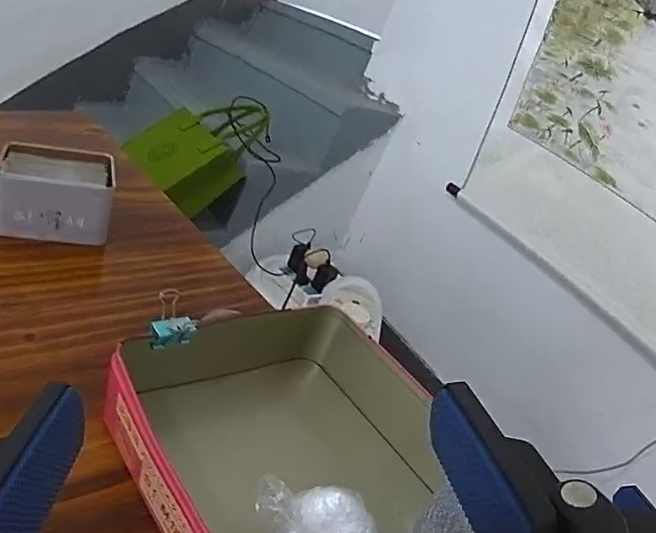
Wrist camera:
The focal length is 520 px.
The depth of pixel (262, 532) is 0.26 metres.
The depth at pixel (322, 463) is 0.32 metres.
The camera sees pixel (329, 22) at a depth of 1.66 metres.
Pixel (322, 463) and pixel (329, 22) sit about 1.64 metres from each other.
Pixel (472, 107) and pixel (252, 228) sit about 0.65 metres from each other.
Taking depth into account, pixel (262, 532) and pixel (98, 356) are 0.16 metres apart.
In this photo, of pixel (98, 356) and pixel (252, 228), the more distant one is pixel (252, 228).
